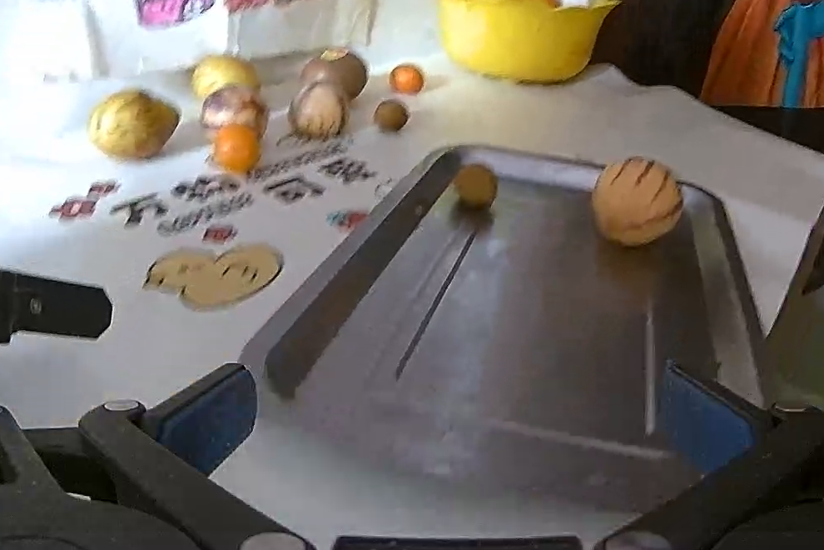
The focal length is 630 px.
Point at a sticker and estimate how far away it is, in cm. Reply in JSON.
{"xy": [210, 282], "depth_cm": 28.8}
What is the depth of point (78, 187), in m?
0.359
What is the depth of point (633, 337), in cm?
27.4
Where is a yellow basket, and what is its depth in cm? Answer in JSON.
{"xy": [521, 37], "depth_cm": 60.3}
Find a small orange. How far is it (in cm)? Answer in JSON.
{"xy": [234, 143], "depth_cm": 39.0}
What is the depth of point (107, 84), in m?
0.449
